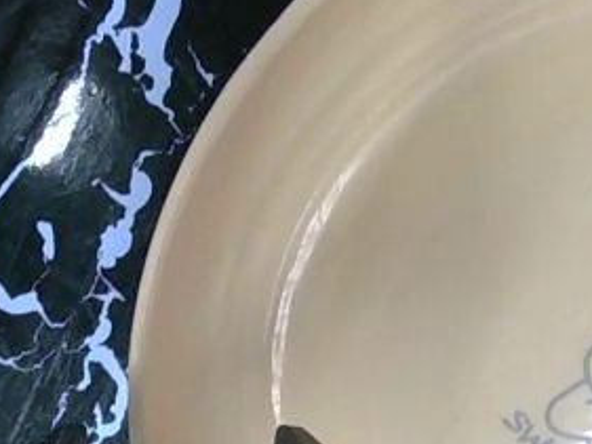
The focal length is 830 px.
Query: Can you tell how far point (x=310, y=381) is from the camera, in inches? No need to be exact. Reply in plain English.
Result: Maybe 6 in.
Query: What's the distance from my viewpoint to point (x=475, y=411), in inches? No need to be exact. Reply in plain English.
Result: The depth is 7 in.
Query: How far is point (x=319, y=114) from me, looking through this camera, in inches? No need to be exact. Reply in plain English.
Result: 6 in.
